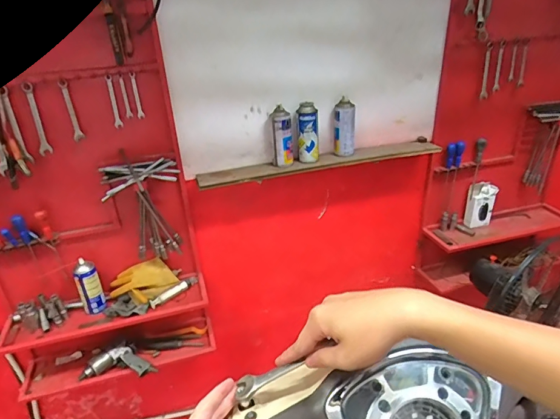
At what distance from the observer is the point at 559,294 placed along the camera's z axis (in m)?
1.250

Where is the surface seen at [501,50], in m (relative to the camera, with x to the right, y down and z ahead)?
(0.735, -0.528, 1.379)

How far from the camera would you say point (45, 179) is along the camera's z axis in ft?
3.596

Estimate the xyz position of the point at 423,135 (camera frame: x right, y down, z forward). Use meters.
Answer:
(0.493, -0.252, 1.423)

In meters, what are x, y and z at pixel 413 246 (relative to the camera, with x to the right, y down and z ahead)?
(0.526, 0.145, 1.645)

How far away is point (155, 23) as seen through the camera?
1.037 meters

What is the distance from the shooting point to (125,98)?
3.570ft

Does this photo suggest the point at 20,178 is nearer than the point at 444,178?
Yes

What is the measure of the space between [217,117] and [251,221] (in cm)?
38.5

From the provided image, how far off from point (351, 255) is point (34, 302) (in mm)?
1064

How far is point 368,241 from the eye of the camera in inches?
61.88

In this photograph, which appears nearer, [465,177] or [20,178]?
[20,178]

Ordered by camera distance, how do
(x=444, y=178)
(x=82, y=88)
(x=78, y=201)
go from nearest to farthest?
(x=82, y=88)
(x=78, y=201)
(x=444, y=178)

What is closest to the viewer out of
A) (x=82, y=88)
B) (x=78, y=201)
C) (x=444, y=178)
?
(x=82, y=88)

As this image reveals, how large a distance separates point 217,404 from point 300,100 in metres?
0.951

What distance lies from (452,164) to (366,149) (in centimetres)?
38.9

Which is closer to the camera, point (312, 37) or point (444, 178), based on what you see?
point (312, 37)

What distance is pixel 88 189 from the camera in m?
1.164

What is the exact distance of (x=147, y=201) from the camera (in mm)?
1150

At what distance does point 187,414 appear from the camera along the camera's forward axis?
1610 millimetres

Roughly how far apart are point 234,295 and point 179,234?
0.391 metres

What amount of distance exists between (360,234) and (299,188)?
13.53 inches

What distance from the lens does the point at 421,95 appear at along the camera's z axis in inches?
55.74
